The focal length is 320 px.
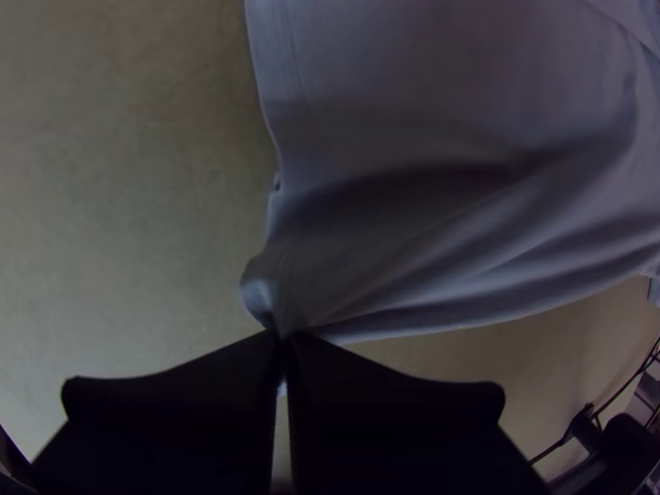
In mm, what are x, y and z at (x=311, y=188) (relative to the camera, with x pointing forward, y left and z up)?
(135, 8, 25)

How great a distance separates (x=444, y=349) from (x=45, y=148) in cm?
24.6

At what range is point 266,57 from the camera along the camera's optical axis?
0.392ft

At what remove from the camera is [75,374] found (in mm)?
135

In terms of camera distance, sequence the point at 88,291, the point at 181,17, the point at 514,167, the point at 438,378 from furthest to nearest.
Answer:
the point at 438,378, the point at 514,167, the point at 88,291, the point at 181,17

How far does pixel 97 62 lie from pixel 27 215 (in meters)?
0.091

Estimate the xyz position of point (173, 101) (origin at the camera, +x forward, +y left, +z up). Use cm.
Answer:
(11.7, 6.6, 6.6)

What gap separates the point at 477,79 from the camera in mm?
135

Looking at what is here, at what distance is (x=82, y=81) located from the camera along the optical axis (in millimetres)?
103

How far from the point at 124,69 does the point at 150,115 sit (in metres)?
0.031

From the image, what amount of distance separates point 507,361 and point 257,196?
0.192 meters

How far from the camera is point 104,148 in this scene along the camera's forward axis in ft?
0.375

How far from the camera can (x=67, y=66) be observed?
0.322ft

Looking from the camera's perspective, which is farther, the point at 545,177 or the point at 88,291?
the point at 545,177

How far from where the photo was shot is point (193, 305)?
13.9cm

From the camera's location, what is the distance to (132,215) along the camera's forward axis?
0.125 meters

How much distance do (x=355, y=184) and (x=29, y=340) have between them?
8.49 inches

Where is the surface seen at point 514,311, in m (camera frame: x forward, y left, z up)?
(0.167, -0.114, -0.038)

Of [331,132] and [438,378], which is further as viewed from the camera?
[438,378]

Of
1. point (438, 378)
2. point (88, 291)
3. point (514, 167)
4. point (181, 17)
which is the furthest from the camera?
point (438, 378)

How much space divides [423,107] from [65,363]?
9.66 inches

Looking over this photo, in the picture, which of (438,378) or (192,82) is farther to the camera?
(438,378)

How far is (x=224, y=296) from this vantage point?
0.141 metres
